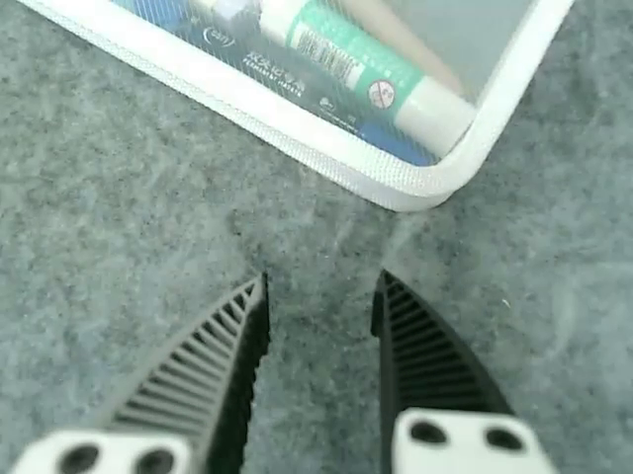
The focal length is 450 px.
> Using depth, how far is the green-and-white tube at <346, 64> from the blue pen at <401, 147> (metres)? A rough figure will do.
Approx. 0.04 metres.
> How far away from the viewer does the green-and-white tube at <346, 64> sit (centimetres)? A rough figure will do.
Approx. 16 centimetres.
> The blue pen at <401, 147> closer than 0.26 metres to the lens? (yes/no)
Yes.
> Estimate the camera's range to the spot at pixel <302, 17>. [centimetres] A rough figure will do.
Approx. 16 centimetres.
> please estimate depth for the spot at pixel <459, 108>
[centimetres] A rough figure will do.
Approx. 15 centimetres.
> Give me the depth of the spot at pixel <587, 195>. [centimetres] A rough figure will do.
Approx. 16 centimetres.
